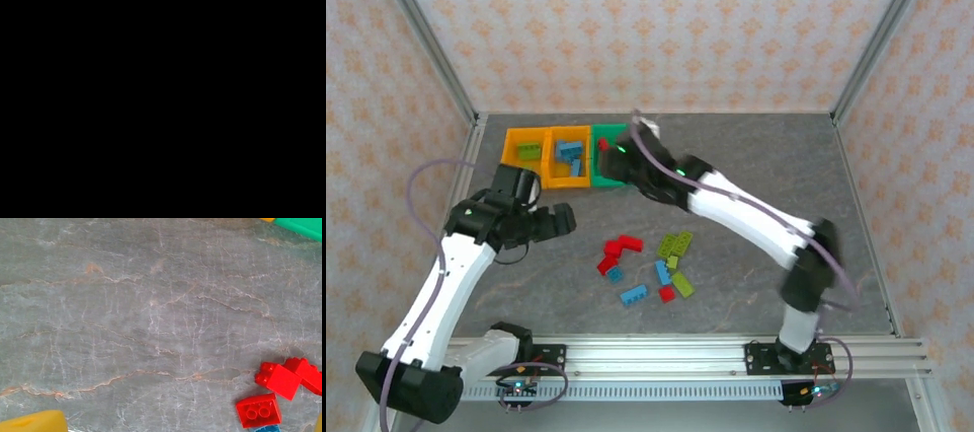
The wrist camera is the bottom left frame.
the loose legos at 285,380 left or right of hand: right
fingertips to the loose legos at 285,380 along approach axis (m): 0.18
